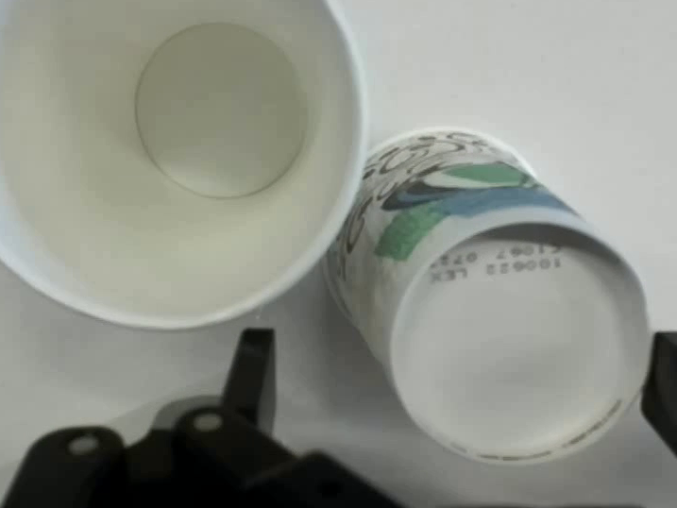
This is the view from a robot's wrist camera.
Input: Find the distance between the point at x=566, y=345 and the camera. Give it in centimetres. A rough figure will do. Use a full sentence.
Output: In camera coordinates, the point at x=566, y=345 has a depth of 17 cm.
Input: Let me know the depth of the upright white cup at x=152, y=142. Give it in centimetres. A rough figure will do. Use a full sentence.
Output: The upright white cup at x=152, y=142 has a depth from the camera of 25 cm.
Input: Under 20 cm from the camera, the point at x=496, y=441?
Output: Yes
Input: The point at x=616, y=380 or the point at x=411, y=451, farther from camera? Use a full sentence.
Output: Between the point at x=411, y=451 and the point at x=616, y=380, the one that lies farther from the camera is the point at x=411, y=451.
